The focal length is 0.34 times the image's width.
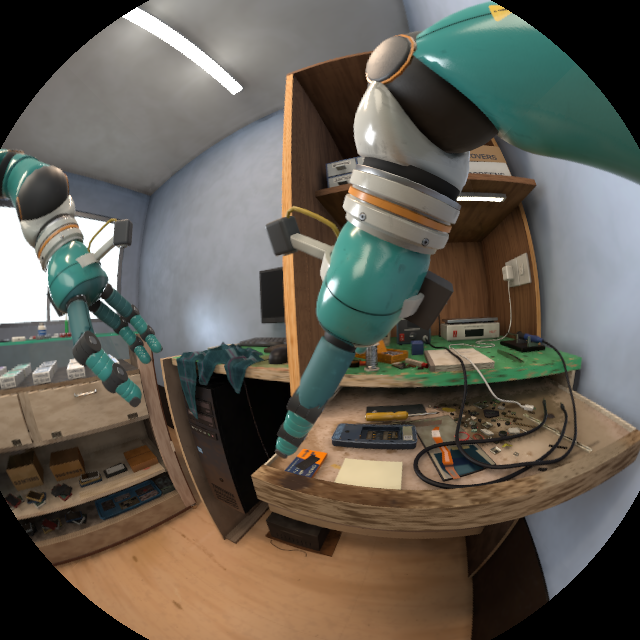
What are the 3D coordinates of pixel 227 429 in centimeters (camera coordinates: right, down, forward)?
(-29.3, 34.7, 59.1)

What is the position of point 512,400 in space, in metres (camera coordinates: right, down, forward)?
(0.364, 0.152, 0.279)

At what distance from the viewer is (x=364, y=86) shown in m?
0.395

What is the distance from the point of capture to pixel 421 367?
36.6 centimetres

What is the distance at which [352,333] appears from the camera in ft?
0.338

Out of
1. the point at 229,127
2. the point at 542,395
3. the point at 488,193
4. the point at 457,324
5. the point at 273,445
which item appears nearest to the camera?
the point at 542,395

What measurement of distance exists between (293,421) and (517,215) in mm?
734

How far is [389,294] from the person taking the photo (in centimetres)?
9.4

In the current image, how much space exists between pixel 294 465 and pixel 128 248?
8.688ft

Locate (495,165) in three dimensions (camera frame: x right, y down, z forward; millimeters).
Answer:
(431, -380, 315)

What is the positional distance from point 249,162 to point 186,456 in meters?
1.680

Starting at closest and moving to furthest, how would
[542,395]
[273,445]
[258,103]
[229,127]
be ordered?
[542,395], [273,445], [258,103], [229,127]

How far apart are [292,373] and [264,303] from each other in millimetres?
712

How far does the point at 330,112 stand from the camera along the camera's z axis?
1.727 feet

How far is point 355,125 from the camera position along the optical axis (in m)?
0.072

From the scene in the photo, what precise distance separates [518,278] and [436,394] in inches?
17.50

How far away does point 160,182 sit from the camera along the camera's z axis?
160.5 cm

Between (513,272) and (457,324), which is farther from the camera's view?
(457,324)

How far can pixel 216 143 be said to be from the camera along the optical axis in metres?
1.320

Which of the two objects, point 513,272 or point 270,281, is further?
point 270,281

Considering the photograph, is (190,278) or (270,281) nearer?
(270,281)

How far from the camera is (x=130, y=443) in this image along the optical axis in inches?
32.04

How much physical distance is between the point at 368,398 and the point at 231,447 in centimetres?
49.3
